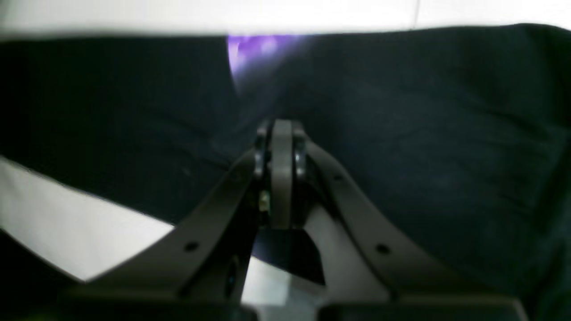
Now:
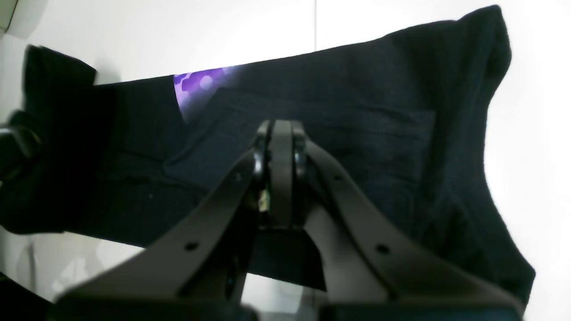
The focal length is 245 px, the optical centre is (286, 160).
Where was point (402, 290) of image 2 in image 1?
on the gripper
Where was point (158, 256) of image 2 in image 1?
on the gripper
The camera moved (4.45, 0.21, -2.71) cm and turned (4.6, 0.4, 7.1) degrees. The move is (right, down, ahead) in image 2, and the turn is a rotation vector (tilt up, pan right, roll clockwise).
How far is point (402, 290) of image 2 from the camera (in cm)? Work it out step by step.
Match in image 1: it moves with the camera, so can't triangulate
Depth ≈ 4.7 cm
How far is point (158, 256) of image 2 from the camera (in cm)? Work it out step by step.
Match in image 1: it moves with the camera, so can't triangulate
Depth ≈ 5.5 cm
